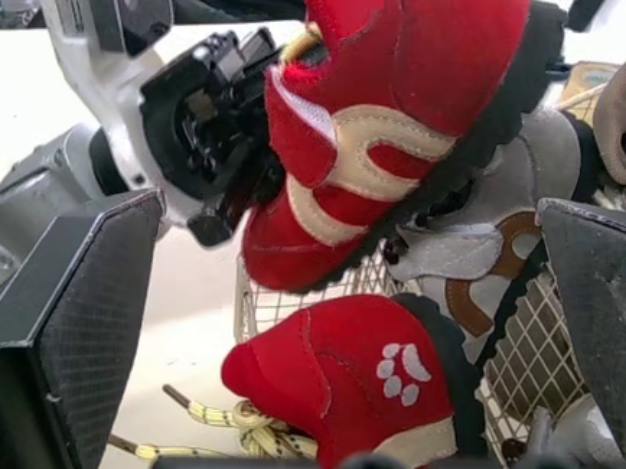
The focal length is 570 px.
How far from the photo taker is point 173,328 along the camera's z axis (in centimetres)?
36.1

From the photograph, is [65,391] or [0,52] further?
[0,52]

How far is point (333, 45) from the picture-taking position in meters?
0.123

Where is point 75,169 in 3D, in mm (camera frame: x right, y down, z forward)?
(-95, -26, 224)

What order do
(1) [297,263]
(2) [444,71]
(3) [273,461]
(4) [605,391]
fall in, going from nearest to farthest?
(3) [273,461], (4) [605,391], (2) [444,71], (1) [297,263]

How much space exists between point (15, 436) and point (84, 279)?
1.9cm

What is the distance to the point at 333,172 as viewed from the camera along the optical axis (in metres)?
0.140

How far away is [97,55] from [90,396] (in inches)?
5.52

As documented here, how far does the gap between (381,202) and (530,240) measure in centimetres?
7.8

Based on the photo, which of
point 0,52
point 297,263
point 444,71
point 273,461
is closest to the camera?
point 273,461

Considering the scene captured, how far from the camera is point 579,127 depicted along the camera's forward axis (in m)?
0.194

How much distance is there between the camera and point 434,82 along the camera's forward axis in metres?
0.119

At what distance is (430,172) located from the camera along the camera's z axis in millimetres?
137

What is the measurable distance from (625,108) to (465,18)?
0.112 metres

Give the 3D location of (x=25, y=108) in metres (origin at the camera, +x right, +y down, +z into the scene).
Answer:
(-0.267, -0.117, 0.515)

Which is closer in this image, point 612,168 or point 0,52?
point 612,168

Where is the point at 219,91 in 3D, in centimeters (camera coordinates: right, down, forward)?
(-3.2, -4.9, 18.8)

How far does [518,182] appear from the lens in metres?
0.188

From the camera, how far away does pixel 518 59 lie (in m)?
0.118

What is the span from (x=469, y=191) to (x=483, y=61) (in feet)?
0.262

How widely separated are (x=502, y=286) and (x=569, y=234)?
4.43 inches

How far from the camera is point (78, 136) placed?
22.9 centimetres

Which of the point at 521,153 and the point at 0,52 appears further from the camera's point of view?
the point at 0,52
